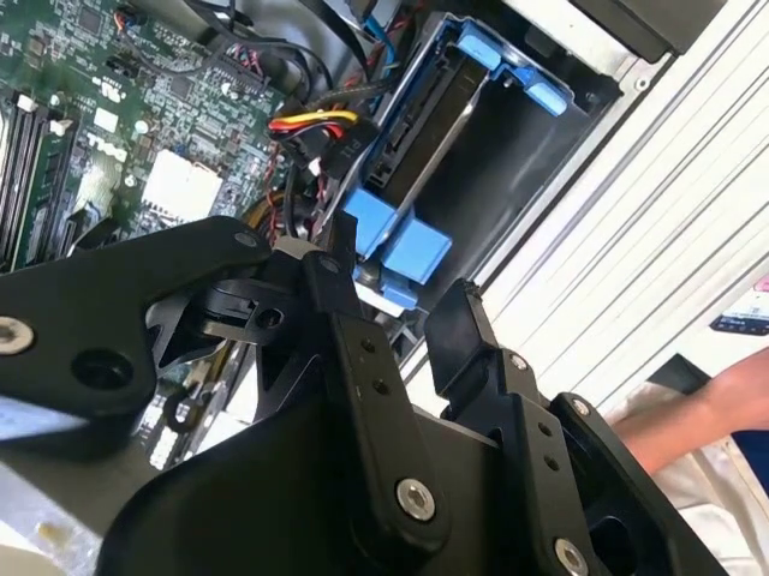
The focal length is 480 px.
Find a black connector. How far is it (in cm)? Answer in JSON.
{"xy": [338, 161], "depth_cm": 15.9}
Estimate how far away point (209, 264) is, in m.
0.094
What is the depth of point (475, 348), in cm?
13.1
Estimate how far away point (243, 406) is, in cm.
25.2
